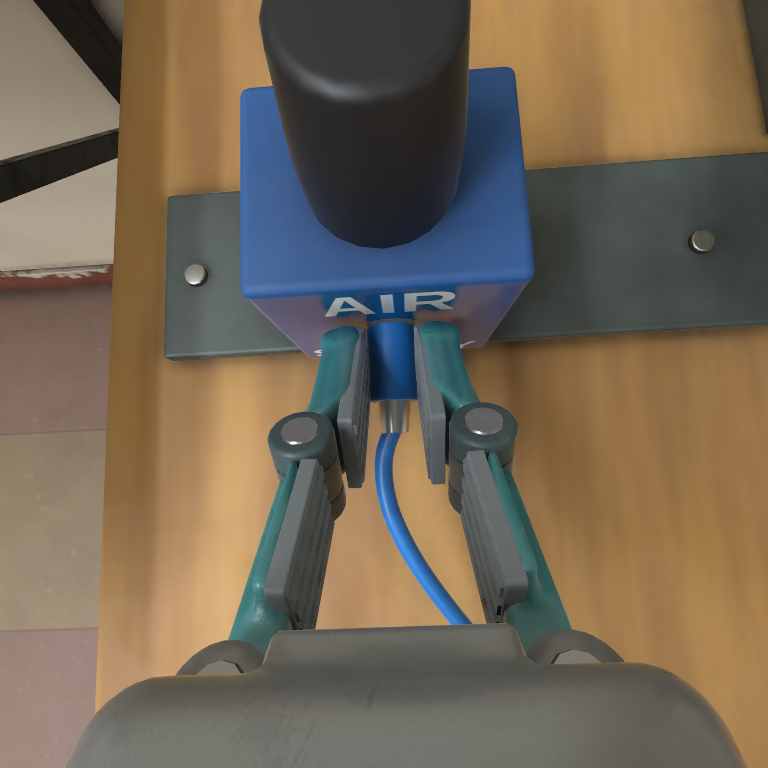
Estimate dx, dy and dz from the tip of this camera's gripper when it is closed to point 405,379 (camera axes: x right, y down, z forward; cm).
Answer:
(0.4, -0.2, 0.6)

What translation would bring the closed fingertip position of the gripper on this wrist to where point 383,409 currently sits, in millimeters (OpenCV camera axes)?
(-3, 8, 8)

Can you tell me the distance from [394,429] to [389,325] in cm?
3.2

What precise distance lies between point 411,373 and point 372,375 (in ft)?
0.040

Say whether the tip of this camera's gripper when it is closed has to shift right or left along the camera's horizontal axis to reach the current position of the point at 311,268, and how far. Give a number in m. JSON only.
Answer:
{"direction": "left", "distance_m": 0.021}

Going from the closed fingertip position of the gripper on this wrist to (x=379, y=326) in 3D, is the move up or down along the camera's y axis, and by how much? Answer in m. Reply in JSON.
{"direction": "up", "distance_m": 0.018}

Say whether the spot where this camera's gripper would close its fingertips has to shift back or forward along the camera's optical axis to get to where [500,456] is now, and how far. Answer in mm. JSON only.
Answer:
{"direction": "back", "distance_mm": 38}

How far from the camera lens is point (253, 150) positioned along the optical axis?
0.122 m

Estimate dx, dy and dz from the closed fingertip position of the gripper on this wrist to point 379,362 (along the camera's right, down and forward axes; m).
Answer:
(-0.004, -0.007, 0.007)

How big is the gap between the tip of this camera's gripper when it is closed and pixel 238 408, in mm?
93

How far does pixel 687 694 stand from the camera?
1.89 inches

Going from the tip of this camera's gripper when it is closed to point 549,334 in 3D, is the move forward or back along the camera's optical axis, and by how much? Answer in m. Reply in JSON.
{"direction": "forward", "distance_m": 0.055}

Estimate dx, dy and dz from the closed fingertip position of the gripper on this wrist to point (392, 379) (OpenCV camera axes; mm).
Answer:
(0, -2, 5)

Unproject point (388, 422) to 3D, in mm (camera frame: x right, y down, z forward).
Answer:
(1, 12, 143)

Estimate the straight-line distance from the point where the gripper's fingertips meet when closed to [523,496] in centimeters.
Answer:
9.0

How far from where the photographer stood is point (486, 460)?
0.094 m

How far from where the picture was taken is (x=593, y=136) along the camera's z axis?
0.694 feet

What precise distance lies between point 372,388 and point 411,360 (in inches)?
0.59

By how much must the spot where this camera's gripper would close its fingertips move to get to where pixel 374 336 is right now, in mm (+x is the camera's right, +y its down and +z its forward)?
(-5, -15, 9)

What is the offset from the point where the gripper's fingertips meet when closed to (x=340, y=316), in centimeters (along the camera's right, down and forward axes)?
(-1.5, -2.0, 0.1)
